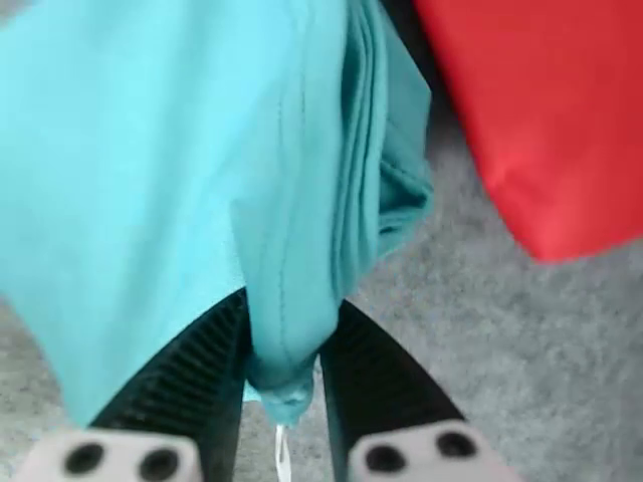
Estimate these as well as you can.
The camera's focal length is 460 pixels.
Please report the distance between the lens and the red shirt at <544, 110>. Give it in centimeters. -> Its depth is about 12.5 cm.
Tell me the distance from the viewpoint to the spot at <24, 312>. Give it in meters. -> That's 0.194 m.
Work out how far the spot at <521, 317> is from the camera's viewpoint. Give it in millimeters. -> 176 mm, roughly.
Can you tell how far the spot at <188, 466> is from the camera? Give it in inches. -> 2.8 in, roughly.
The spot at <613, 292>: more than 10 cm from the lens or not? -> yes
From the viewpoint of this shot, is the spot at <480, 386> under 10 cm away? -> no
